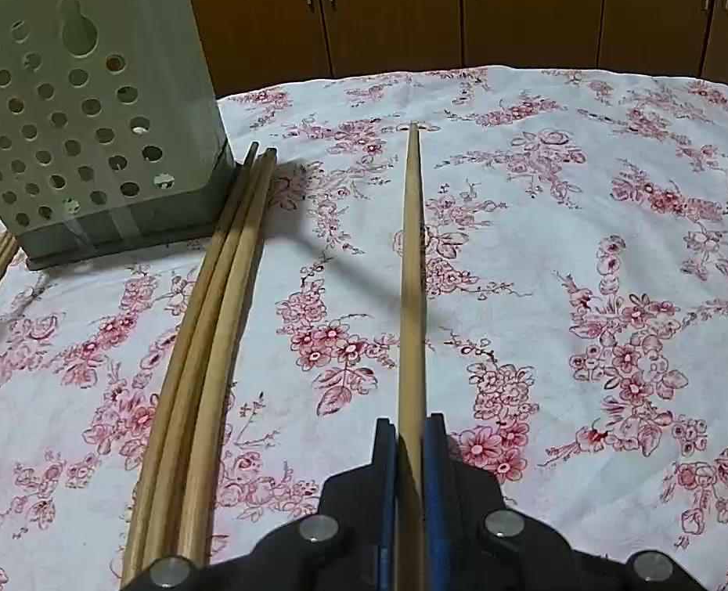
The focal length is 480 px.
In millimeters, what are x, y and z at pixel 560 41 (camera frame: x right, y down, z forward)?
(548, -746, 1173)

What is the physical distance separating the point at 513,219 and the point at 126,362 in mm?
164

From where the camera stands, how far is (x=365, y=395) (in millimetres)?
143

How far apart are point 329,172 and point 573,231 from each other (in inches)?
4.67

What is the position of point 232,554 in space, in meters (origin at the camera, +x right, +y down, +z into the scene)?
(-0.037, 0.069, 0.113)

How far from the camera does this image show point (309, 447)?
5.23 inches

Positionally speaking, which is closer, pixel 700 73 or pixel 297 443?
pixel 297 443

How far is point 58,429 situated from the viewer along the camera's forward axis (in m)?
0.148

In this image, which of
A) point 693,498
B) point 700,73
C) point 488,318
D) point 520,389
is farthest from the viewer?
point 700,73

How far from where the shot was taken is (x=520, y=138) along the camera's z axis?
23.8 centimetres

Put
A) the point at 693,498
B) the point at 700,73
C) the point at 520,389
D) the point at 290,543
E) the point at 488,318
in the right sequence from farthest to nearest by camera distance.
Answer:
1. the point at 700,73
2. the point at 488,318
3. the point at 520,389
4. the point at 693,498
5. the point at 290,543

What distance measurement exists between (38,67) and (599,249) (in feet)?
0.773

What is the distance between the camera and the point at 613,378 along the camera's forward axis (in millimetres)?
133

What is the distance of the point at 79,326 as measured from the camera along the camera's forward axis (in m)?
0.183

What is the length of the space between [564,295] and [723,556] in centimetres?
10.3

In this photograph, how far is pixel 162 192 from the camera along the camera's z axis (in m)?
0.196

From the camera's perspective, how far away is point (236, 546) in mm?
114

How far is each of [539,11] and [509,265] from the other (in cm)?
129.6

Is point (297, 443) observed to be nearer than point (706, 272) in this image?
Yes

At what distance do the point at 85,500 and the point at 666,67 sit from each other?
1.669m

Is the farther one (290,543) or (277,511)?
(277,511)

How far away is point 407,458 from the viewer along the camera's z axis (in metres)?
0.120

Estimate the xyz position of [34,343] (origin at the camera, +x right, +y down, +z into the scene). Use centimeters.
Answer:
(-15.0, 1.9, 18.1)
